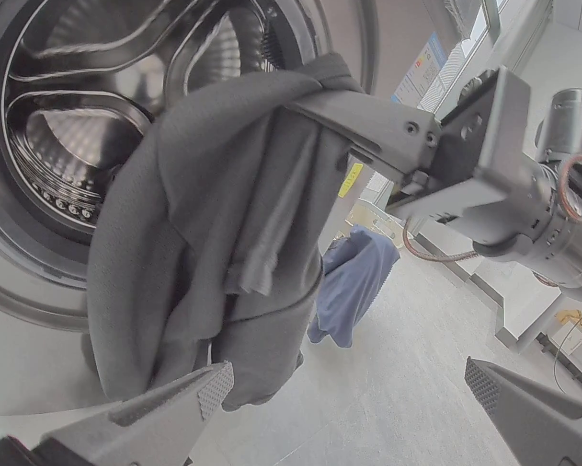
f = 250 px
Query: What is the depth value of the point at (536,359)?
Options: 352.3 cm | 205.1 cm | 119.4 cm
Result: 119.4 cm
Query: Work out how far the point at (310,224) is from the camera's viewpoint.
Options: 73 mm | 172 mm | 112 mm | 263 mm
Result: 112 mm
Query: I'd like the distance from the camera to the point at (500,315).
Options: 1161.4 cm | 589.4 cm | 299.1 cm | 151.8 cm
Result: 151.8 cm
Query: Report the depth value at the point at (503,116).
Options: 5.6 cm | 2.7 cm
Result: 5.6 cm
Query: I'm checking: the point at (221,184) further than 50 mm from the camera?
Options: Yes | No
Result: Yes
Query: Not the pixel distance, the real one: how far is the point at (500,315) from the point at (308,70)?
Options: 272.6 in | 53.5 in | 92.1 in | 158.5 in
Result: 92.1 in
